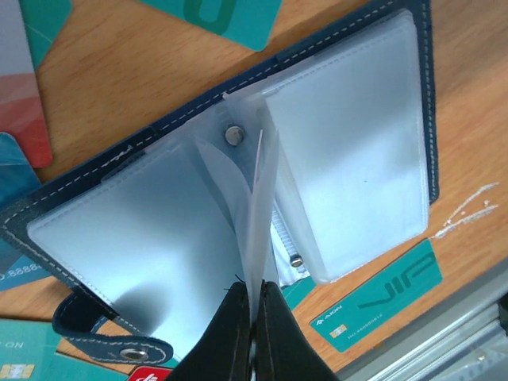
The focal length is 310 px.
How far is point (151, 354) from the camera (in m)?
0.100
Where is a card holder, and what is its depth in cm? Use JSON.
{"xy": [180, 213], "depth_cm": 10.3}
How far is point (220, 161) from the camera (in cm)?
9.8
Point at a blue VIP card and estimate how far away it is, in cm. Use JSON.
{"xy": [18, 178], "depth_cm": 9.1}
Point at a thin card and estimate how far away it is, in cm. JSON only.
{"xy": [244, 21], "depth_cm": 9.1}
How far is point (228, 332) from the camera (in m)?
0.063
